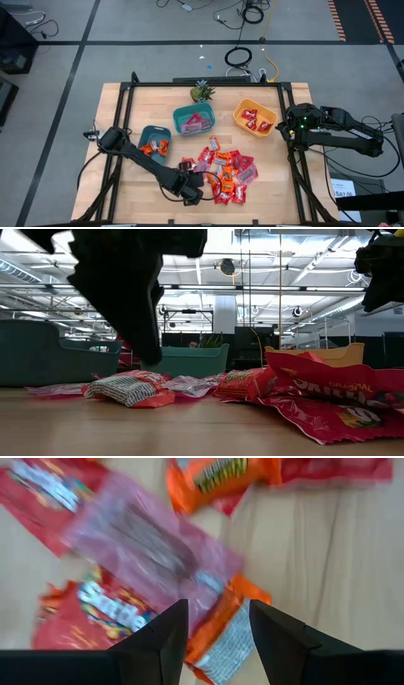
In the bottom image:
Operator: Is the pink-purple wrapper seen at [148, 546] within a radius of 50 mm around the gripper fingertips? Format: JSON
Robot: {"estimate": false}
